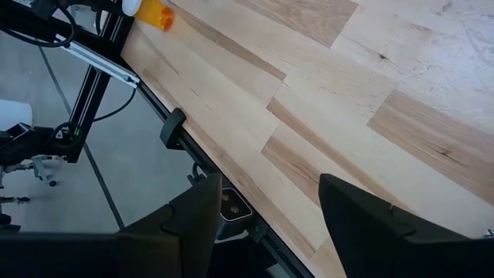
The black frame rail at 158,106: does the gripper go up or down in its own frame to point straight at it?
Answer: down
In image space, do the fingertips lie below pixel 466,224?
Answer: no
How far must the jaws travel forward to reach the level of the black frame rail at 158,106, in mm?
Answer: about 312 mm
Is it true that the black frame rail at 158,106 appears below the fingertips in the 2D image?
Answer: no
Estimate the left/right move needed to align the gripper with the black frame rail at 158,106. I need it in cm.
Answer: left 15.8 cm
